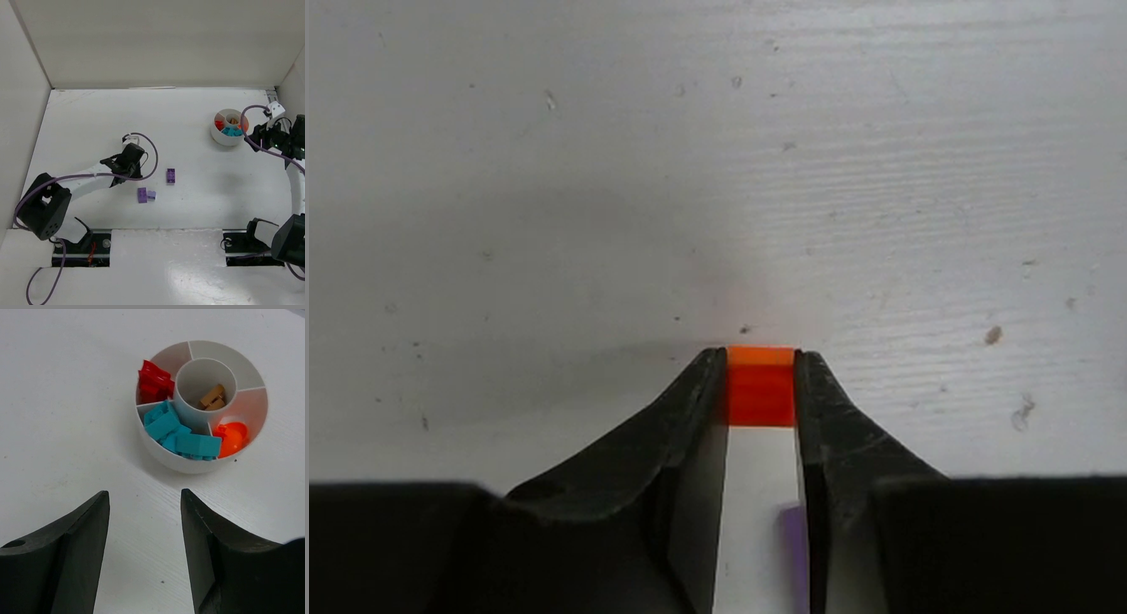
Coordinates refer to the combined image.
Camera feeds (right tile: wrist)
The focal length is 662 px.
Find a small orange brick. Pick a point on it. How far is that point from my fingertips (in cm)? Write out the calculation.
Where the fingertips would meet: at (758, 364), depth: about 14.9 cm
Small orange brick: at (761, 388), depth: about 14.9 cm
Ahead = object depth - fingertip depth = 14.9 - 14.9 = 0.0 cm
Right of the fingertips: about 0.1 cm
Down from the fingertips: about 0.5 cm
Total distance = sqrt(ahead^2 + right^2 + down^2) = sqrt(0.0^2 + 0.1^2 + 0.5^2) = 0.5 cm
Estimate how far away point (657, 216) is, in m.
0.164
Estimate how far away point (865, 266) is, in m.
0.175
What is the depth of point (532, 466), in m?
0.174
